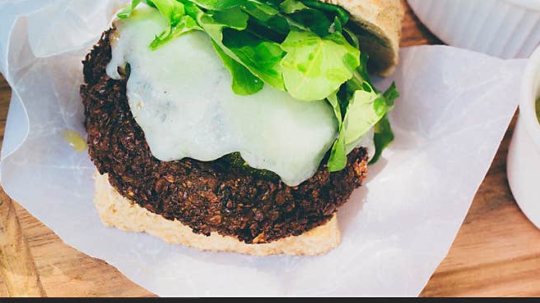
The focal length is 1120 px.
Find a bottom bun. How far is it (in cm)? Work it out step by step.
Location: (213, 242)
Endpoints: (95, 206), (336, 246)
Size in the image = sqrt((336 - 95)**2 + (246 - 206)**2) = 244 px
Actual size ~ 9.6 cm
Distance = focal length * actual size / size in the image = 1120 * 9.6 / 244 = 44.1 cm
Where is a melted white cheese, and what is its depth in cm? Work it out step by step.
Location: (211, 106)
Endpoints: (113, 52), (321, 160)
Size in the image = sqrt((321 - 113)**2 + (160 - 52)**2) = 234 px
Actual size ~ 8.7 cm
Distance = focal length * actual size / size in the image = 1120 * 8.7 / 234 = 41.6 cm
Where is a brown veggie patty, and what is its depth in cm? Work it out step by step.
Location: (198, 179)
Endpoints: (85, 123), (326, 221)
Size in the image = sqrt((326 - 85)**2 + (221 - 123)**2) = 260 px
Actual size ~ 9.8 cm
Distance = focal length * actual size / size in the image = 1120 * 9.8 / 260 = 42.2 cm
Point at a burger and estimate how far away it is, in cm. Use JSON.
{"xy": [238, 88], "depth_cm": 40.5}
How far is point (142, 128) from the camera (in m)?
0.42
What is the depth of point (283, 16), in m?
0.42
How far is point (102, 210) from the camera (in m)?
0.45
